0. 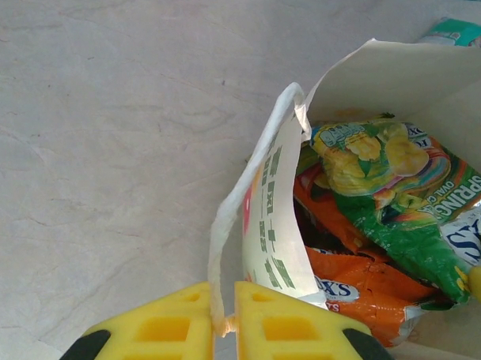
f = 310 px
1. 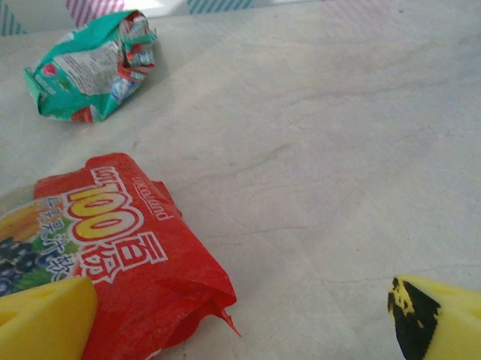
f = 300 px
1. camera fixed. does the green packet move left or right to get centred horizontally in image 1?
Right
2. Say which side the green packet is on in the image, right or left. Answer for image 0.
Right
